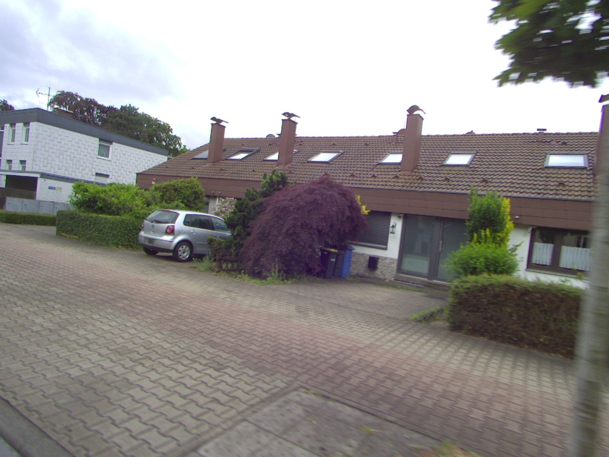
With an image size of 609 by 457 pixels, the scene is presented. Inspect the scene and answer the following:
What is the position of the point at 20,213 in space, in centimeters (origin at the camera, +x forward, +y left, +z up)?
(1803, 1337, 66)

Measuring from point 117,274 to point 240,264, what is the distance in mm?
3134

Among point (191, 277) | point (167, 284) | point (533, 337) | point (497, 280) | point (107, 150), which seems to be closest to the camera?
point (533, 337)

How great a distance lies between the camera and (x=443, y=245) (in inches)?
479

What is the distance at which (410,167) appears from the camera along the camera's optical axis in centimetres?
1409

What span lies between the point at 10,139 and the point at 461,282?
36.2 meters

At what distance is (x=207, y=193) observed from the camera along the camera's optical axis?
57.7 feet

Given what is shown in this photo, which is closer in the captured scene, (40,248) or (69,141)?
(40,248)

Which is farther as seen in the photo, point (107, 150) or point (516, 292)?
point (107, 150)

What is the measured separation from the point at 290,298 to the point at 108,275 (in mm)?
3804

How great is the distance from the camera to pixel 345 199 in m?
10.7

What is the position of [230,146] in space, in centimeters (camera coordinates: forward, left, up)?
(2350, 455, 491)

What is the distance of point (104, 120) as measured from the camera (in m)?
59.3

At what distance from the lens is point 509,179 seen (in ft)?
39.3

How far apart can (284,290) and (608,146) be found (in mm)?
7054

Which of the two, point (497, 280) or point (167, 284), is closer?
point (497, 280)

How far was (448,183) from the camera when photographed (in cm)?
1256

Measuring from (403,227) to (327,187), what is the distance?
149 inches

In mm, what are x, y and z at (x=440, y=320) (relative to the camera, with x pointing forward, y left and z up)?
(7612, -2797, -1815)

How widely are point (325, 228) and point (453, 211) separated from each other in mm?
4627

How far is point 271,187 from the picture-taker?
37.0 feet

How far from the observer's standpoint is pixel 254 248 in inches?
398

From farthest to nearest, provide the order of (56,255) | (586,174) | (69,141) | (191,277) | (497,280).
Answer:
1. (69,141)
2. (586,174)
3. (56,255)
4. (191,277)
5. (497,280)
